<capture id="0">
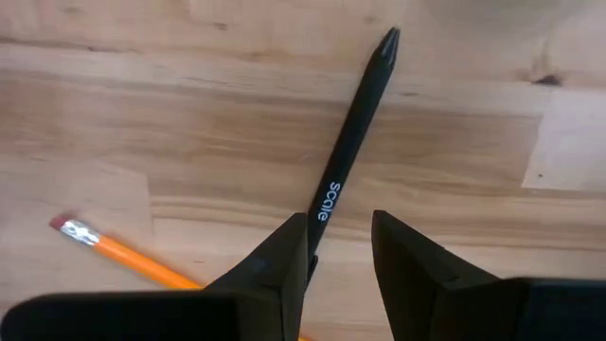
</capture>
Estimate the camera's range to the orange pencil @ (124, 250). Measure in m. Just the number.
0.143

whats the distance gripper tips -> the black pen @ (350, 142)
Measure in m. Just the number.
0.037

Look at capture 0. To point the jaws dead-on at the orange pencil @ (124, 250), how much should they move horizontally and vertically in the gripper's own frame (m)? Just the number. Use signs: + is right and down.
[-0.097, +0.030]

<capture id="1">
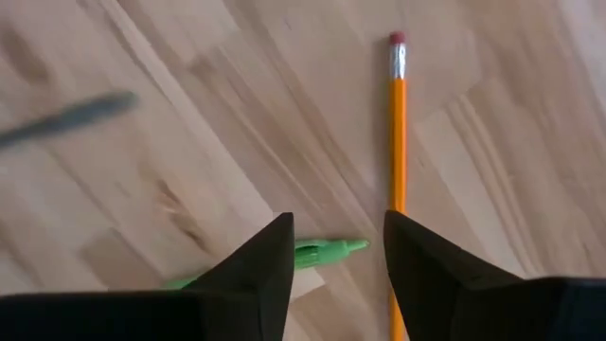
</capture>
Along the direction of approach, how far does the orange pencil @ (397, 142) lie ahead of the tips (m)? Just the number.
0.053

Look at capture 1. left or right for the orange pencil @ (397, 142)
right

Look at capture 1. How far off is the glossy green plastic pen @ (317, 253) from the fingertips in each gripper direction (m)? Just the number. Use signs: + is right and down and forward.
[-0.005, +0.050, +0.051]

